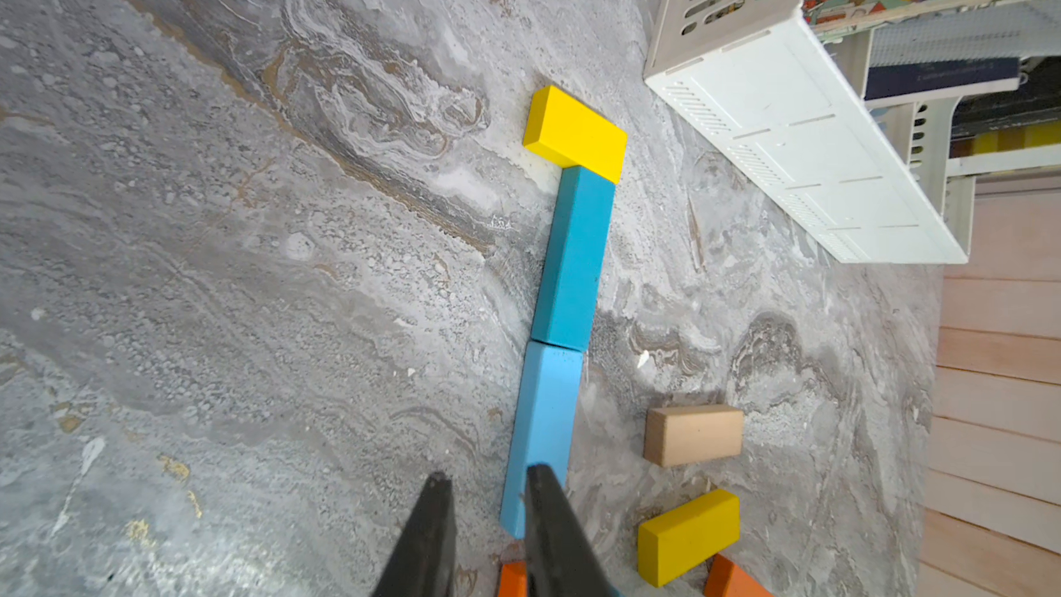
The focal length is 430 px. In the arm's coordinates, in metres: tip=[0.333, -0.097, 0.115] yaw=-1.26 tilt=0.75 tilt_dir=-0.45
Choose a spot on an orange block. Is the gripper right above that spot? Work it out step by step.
Orange block: at (732, 590)
Spot straight below the gripper: (359, 381)
Offset right in the picture ≈ 0.258 m
Offset up in the picture ≈ -0.170 m
Picture right, in the arm's axes = (cos(yaw), sin(yaw)) = (cos(-1.26), sin(-1.26)) = (0.306, -0.952)
Picture up, in the arm's axes = (-sin(yaw), cos(yaw)) = (0.952, 0.306)
Move = offset right · picture right + offset up · picture up = 0.258 · (0.306, -0.952) + (-0.170) · (0.952, 0.306) = (-0.083, -0.298) m
New position = tip + move = (0.333, -0.097) + (-0.083, -0.298) = (0.250, -0.395) m
Length of the move = √((-0.083)² + (-0.298)²) = 0.309 m
Lined up (within 0.02 m)? 0.309 ≥ 0.02, so no
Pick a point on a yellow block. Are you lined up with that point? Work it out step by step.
Yellow block: at (571, 137)
Spot straight below the gripper: (359, 381)
Offset right in the picture ≈ 0.103 m
Offset up in the picture ≈ 0.107 m
Picture right, in the arm's axes = (cos(yaw), sin(yaw)) = (cos(-1.26), sin(-1.26)) = (0.306, -0.952)
Picture up, in the arm's axes = (-sin(yaw), cos(yaw)) = (0.952, 0.306)
Move = offset right · picture right + offset up · picture up = 0.103 · (0.306, -0.952) + 0.107 · (0.952, 0.306) = (0.133, -0.065) m
New position = tip + move = (0.333, -0.097) + (0.133, -0.065) = (0.466, -0.162) m
Length of the move = √(0.133² + (-0.065)²) = 0.148 m
Lined up (within 0.02 m)? 0.148 ≥ 0.02, so no
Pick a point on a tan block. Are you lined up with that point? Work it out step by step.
Tan block: at (694, 433)
Spot straight below the gripper: (359, 381)
Offset right in the picture ≈ 0.210 m
Offset up in the picture ≈ -0.058 m
Picture right, in the arm's axes = (cos(yaw), sin(yaw)) = (cos(-1.26), sin(-1.26)) = (0.306, -0.952)
Picture up, in the arm's axes = (-sin(yaw), cos(yaw)) = (0.952, 0.306)
Move = offset right · picture right + offset up · picture up = 0.210 · (0.306, -0.952) + (-0.058) · (0.952, 0.306) = (0.009, -0.218) m
New position = tip + move = (0.333, -0.097) + (0.009, -0.218) = (0.342, -0.315) m
Length of the move = √(0.009² + (-0.218)²) = 0.218 m
Lined up (within 0.02 m)? 0.218 ≥ 0.02, so no
